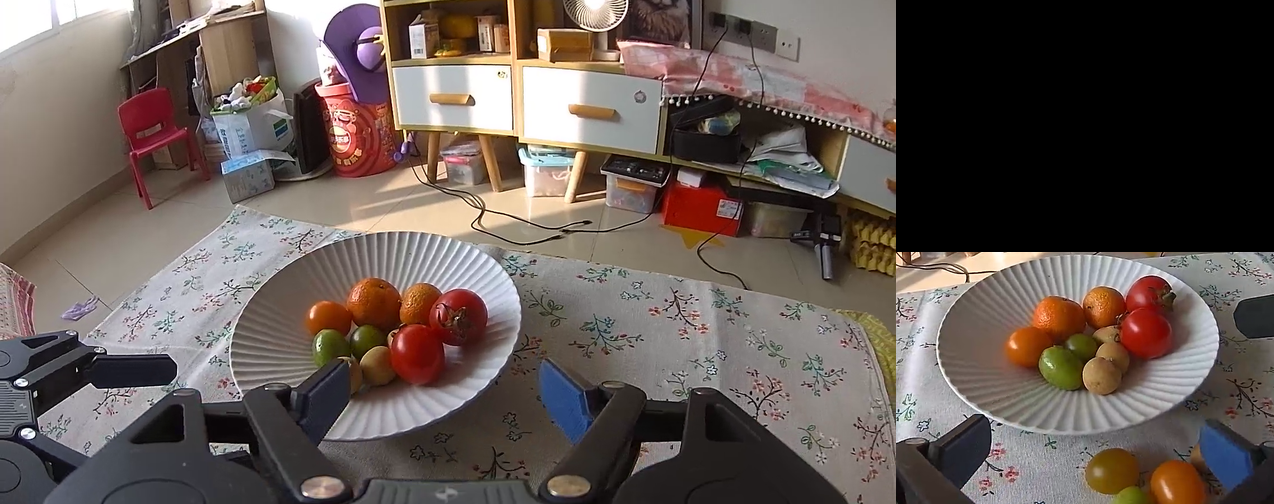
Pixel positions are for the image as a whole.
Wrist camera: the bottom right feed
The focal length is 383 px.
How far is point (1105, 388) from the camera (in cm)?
24.7
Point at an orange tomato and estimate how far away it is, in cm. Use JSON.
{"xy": [1177, 491], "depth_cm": 19.2}
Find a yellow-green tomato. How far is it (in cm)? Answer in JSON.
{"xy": [1112, 469], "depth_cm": 20.7}
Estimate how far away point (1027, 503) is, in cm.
20.9
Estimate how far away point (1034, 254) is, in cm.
119.3
